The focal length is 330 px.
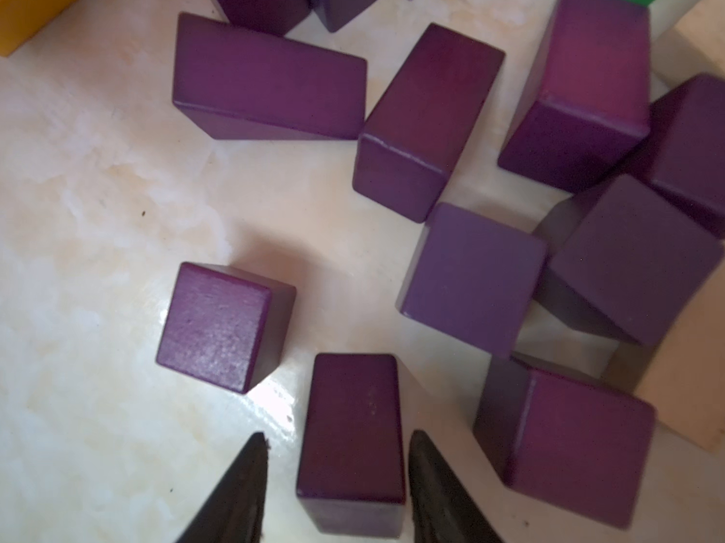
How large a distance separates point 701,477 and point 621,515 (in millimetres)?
52

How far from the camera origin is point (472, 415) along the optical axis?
115 mm

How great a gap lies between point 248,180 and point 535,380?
0.361ft

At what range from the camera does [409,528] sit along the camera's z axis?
0.114m

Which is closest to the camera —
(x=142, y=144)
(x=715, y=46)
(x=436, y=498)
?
(x=436, y=498)

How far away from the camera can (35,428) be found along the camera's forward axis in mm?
120

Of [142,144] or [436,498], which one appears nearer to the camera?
[436,498]

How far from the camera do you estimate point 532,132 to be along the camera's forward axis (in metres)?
0.102

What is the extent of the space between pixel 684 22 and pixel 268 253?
14.5 cm

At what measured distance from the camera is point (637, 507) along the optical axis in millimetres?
112

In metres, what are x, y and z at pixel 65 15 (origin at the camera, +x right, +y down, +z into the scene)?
(-0.128, -0.103, 0.127)

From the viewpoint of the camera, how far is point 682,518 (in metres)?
0.112

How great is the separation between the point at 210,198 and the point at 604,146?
0.130m

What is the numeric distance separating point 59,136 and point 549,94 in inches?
7.15

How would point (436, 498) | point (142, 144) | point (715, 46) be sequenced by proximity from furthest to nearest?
point (142, 144) → point (715, 46) → point (436, 498)

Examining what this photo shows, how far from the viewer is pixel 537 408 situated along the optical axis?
0.281ft

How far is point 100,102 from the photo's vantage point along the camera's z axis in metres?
0.125

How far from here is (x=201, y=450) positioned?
0.118 m

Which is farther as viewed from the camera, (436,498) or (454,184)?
(454,184)

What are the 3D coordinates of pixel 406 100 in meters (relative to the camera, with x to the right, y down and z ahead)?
(0.013, -0.050, 0.103)

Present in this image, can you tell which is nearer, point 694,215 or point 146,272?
point 694,215

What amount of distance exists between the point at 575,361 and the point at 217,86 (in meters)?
0.144

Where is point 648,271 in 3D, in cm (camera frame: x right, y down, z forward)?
(6.9, 0.0, 8.6)
